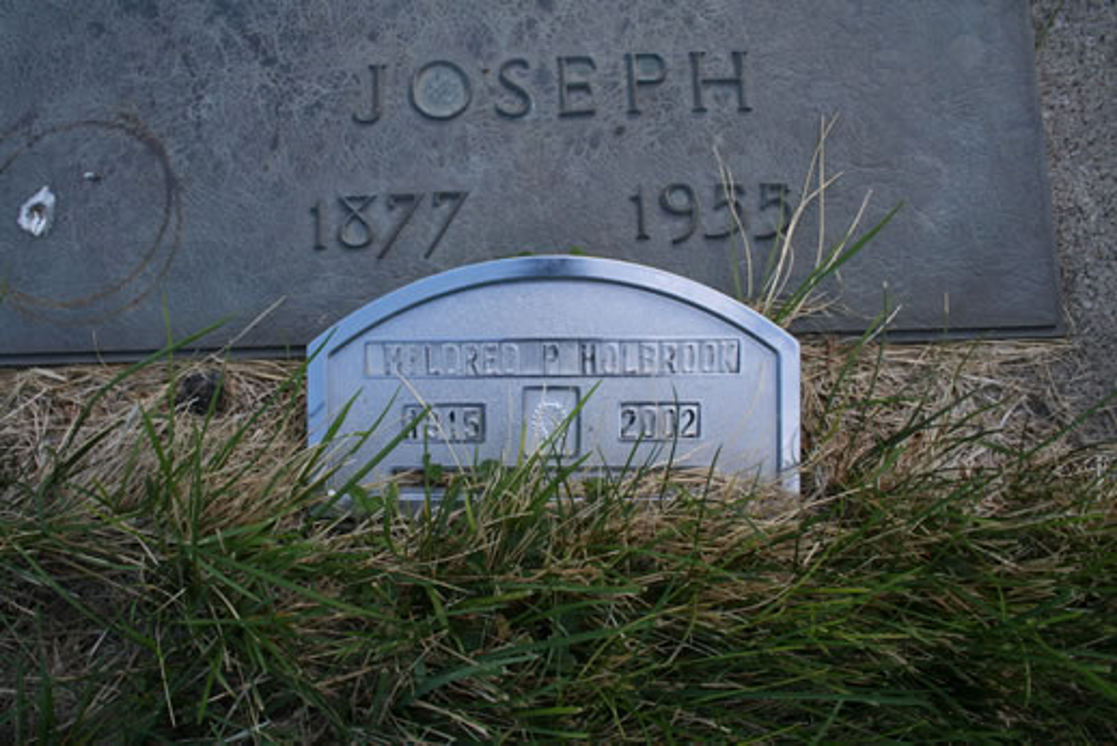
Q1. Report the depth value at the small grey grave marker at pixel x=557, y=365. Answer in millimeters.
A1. I'd estimate 373 mm.

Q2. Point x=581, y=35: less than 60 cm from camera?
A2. Yes

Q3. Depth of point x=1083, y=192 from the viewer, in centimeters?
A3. It's about 41.5 cm away.

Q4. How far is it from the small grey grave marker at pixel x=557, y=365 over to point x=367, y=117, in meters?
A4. approx 0.127 m

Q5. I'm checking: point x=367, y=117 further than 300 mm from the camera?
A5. Yes

